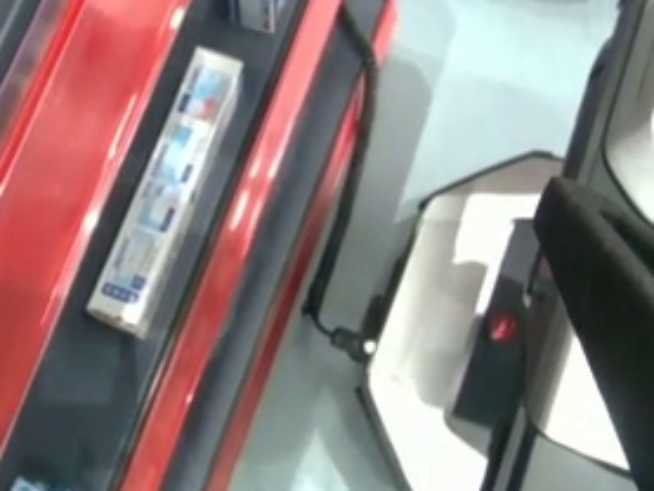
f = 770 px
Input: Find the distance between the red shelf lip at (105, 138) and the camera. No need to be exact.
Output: 21 centimetres
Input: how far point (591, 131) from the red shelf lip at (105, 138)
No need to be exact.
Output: 26 centimetres
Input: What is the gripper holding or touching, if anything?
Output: No gripper can be clearly made out holding or touching anything in this view.
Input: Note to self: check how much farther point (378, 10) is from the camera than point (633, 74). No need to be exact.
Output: 71 centimetres
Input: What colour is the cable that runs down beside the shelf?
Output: Black
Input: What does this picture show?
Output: A long white box with blue pictures sits on a dark shelf with glossy red edges, next to a pale floor and a piece of black-and-white equipment with a black cable.
